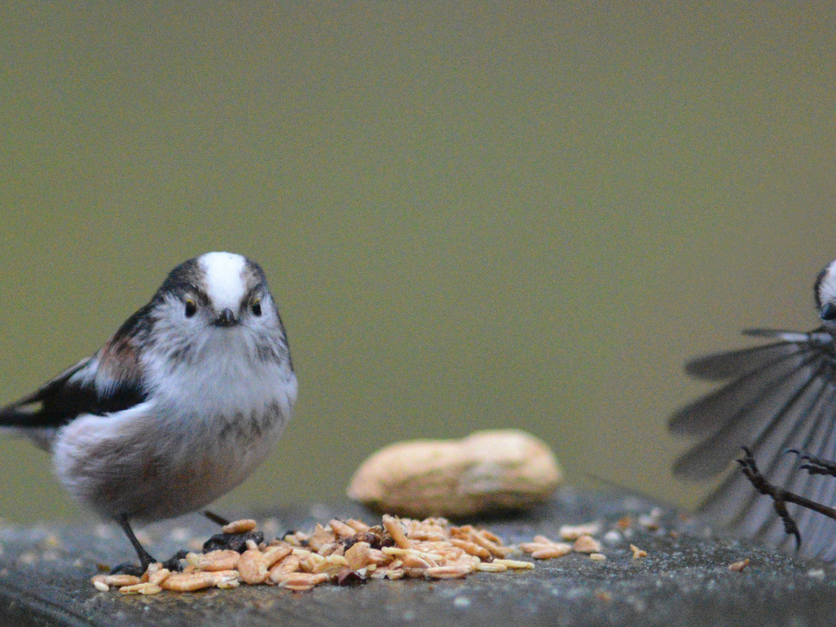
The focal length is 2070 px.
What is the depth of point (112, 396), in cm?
38.5
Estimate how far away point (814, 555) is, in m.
0.354
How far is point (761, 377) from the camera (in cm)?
36.2
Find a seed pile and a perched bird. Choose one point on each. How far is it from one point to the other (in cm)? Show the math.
Seed pile: at (347, 555), depth ~ 36.6 cm
Perched bird: at (160, 399), depth ~ 37.3 cm
Difference across the image ~ 4.4 cm
Depth difference = 37.3 - 36.6 = 0.7 cm
Distance = sqrt(difference across the image**2 + depth difference**2) = sqrt(4.4**2 + 0.7**2) = 4.5 cm
